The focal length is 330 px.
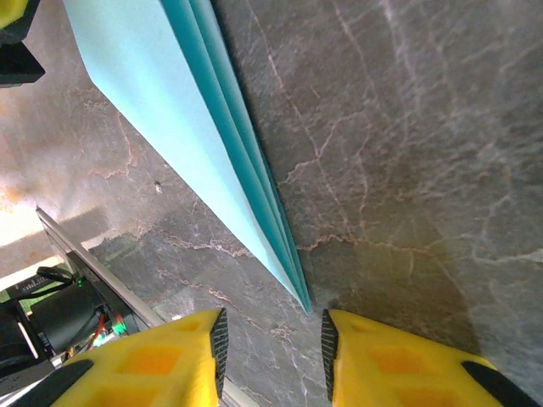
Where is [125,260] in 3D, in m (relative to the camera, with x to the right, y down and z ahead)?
(-0.111, 0.045, 0.246)

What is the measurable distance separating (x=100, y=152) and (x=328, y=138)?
157 millimetres

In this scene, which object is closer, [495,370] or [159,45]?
[495,370]

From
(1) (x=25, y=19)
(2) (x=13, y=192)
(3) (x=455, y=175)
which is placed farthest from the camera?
(2) (x=13, y=192)

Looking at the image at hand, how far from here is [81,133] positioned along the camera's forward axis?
0.635 feet

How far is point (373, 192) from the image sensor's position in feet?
0.216

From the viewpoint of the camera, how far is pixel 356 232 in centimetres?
7.3

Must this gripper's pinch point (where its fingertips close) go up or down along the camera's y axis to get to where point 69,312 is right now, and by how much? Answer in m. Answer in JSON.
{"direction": "down", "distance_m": 0.084}

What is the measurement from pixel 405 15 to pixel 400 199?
31mm

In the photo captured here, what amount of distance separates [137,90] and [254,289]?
8.2cm

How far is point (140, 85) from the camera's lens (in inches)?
4.39

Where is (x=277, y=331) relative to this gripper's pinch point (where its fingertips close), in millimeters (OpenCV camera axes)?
(0, 12, 26)

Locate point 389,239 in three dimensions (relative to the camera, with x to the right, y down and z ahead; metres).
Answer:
(0.023, 0.008, 0.068)

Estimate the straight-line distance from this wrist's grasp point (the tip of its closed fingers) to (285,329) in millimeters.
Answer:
23

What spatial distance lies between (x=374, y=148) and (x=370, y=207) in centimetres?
1.3

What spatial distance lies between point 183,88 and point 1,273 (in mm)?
680

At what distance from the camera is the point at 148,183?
15.0 centimetres

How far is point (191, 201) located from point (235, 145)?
0.047 metres

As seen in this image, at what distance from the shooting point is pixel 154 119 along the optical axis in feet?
0.379

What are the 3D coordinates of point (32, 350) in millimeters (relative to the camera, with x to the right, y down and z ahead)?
(-229, 142, 311)

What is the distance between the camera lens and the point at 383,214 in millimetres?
66

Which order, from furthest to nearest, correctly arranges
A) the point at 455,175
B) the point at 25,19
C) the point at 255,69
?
the point at 25,19, the point at 255,69, the point at 455,175

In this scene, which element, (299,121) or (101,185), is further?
(101,185)

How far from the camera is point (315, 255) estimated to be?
3.41 inches

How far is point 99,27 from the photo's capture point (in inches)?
4.54

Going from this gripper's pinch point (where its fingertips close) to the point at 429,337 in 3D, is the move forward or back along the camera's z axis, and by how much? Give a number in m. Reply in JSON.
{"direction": "back", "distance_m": 0.023}

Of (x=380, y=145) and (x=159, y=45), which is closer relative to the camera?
(x=380, y=145)
